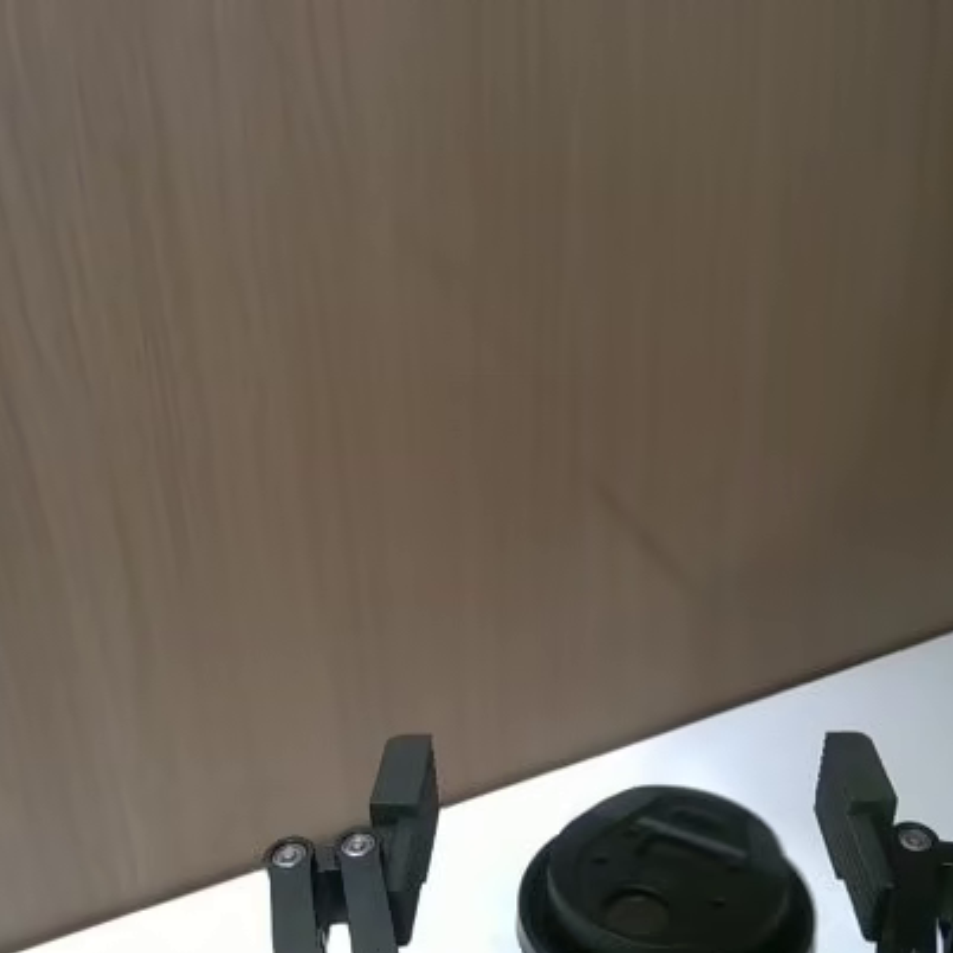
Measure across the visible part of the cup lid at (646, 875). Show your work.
Real size: about 8.3 cm
Edge pixels: (528, 872), (803, 880)
Size in pixels = sqrt((803 - 528)^2 + (880 - 872)^2) = 275 px
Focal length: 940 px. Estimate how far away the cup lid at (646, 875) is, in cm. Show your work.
Depth = focal length * real size / size in pixels = 940 * 8.3 / 275 = 28.4 cm
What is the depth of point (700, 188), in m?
0.457
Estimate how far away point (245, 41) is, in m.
0.333
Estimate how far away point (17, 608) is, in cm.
34.9
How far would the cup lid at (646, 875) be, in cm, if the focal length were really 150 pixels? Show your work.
Depth = focal length * real size / size in pixels = 150 * 8.3 / 275 = 4.5 cm
